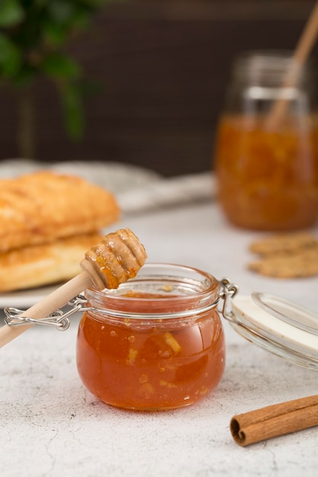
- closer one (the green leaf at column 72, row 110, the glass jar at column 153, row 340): the glass jar
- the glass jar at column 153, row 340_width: 0.09 metres
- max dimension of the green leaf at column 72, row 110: 0.06 metres
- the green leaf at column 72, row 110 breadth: 0.02 metres
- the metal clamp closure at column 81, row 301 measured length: 0.12 metres
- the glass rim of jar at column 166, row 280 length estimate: 0.07 metres
